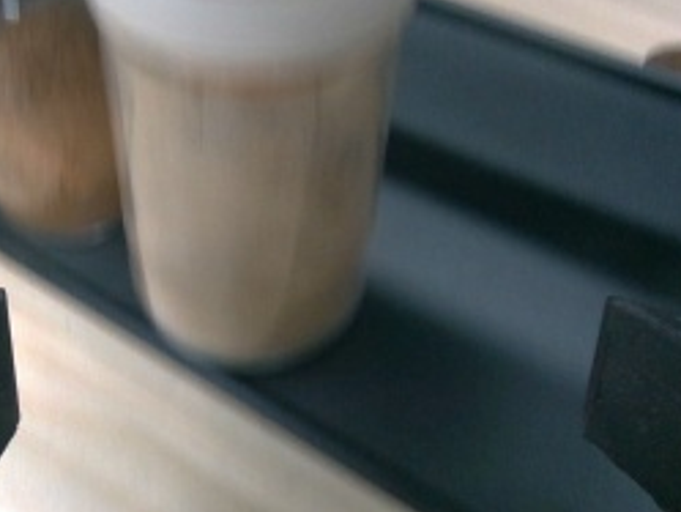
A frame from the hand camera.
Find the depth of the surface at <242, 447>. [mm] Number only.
188
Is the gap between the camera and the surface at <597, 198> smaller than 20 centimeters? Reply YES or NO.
NO.
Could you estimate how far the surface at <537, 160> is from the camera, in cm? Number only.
27.0
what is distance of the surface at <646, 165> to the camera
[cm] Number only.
27.4
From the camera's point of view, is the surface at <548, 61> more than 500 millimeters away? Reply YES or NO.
NO.
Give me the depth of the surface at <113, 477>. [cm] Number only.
17.7
